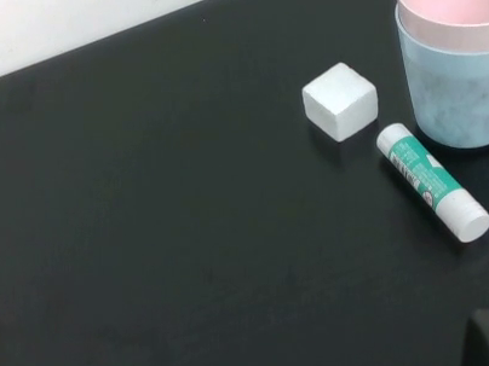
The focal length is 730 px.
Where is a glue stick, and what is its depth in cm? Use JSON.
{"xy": [454, 205], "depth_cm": 40.4}
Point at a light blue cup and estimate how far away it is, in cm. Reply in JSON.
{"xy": [465, 93], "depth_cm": 41.0}
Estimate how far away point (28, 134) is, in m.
0.545
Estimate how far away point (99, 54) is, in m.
0.594
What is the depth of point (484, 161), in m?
0.444
